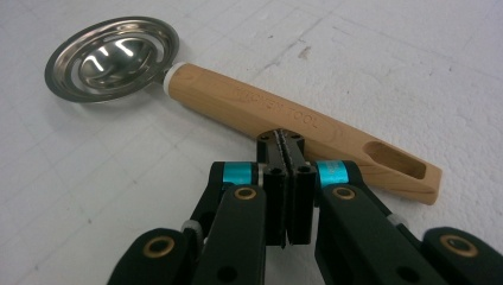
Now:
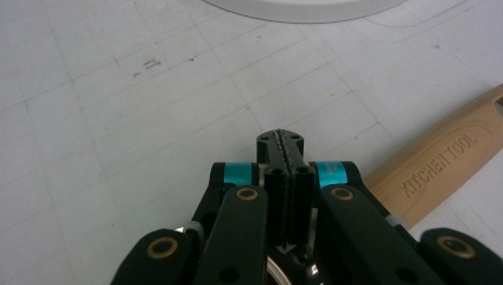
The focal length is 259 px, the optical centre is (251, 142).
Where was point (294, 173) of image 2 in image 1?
on the gripper
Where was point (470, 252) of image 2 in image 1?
on the gripper
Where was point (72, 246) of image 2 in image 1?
[43, 66]
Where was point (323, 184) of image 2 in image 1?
on the gripper
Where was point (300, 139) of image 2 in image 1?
on the gripper
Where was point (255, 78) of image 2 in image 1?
out of view
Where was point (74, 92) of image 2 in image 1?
[32, 13]
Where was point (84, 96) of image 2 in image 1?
[40, 13]
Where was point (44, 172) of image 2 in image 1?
[19, 46]
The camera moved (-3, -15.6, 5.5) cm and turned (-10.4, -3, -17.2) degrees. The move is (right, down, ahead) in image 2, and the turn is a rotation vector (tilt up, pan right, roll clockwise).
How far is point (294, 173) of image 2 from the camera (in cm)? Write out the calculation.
Match in image 1: it moves with the camera, so can't triangulate
Depth ≈ 7.2 cm
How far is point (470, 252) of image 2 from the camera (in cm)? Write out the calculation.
Match in image 1: it moves with the camera, so can't triangulate
Depth ≈ 5.2 cm
